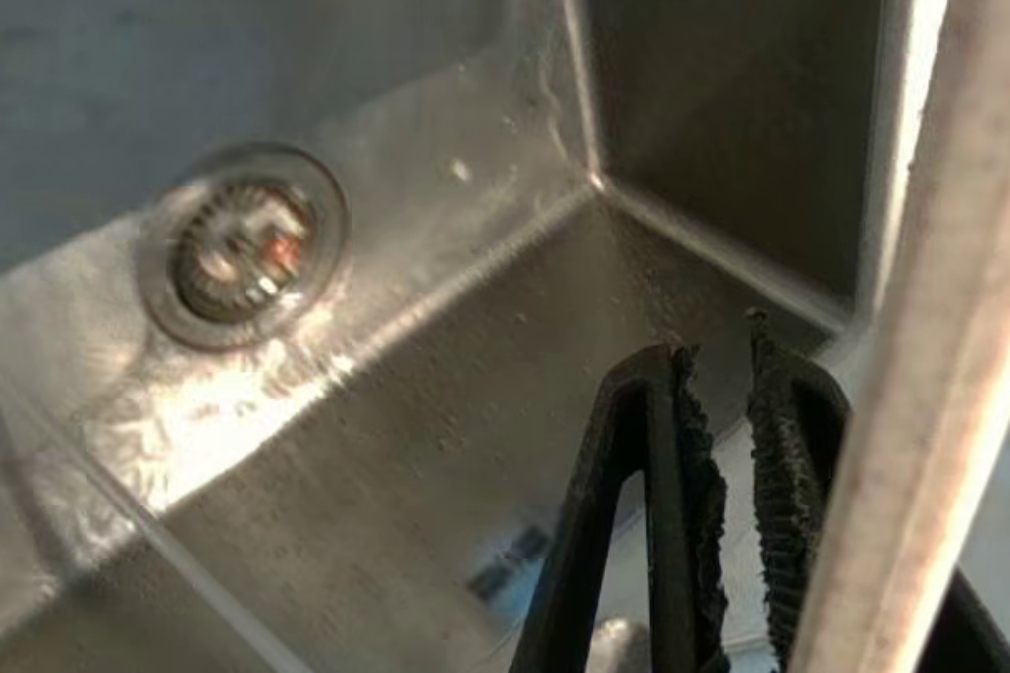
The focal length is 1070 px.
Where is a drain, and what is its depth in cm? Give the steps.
Position in the image: (245, 231)
Opposite edges: (155, 317), (327, 173)
Span in pixels = √((327 − 155)² + (317 − 173)²) = 224 px
Real span ≈ 11.4 cm
Distance from the camera = focal length × real span ÷ span in pixels = 1070 × 11.4 ÷ 224 = 54.5 cm
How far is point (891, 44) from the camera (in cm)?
49.6
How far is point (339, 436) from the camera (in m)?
0.615
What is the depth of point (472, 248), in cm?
66.9
